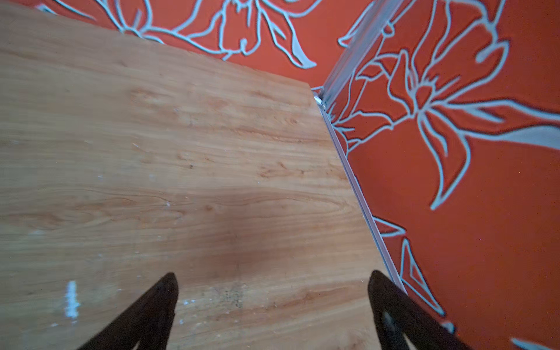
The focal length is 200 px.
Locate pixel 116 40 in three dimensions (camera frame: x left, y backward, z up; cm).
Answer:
(28.1, -35.2, 21.6)

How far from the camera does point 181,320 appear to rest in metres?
0.186

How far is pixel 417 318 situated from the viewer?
6.5 centimetres

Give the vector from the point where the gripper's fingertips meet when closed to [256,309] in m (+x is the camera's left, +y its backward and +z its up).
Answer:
(0.017, -0.119, -0.092)

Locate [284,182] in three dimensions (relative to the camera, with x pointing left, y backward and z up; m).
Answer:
(-0.018, -0.321, -0.021)

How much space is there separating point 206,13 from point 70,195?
35.6 cm

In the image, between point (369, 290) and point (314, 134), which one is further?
point (314, 134)

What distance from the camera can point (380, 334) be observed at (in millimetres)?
85

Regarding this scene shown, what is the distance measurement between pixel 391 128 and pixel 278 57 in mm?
292

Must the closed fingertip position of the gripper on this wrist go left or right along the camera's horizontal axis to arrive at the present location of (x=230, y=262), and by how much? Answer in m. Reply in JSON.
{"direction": "left", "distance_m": 0.049}

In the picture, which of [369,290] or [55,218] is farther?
[55,218]

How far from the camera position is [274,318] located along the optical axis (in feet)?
0.704

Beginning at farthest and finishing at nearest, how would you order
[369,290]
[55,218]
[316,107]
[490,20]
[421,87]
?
[316,107] > [421,87] > [490,20] > [55,218] > [369,290]

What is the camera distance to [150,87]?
0.324 m

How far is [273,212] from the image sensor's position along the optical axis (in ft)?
0.935

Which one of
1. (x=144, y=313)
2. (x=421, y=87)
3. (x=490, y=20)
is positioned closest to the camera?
(x=144, y=313)

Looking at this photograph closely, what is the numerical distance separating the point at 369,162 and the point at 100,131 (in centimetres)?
47.6

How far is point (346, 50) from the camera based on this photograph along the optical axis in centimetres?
48.0

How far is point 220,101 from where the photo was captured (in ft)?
1.206

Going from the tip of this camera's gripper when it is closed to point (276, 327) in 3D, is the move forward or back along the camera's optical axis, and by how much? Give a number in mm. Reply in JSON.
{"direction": "forward", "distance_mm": 117}

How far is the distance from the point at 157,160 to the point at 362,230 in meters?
0.327

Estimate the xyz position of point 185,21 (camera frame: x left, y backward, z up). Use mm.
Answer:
(167, -375, 264)

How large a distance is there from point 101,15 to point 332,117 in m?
0.529

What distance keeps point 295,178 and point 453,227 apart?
24.9cm

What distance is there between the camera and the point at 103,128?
0.837 feet

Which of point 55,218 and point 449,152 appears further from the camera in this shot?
point 449,152

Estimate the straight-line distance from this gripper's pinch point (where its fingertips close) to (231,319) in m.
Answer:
0.148
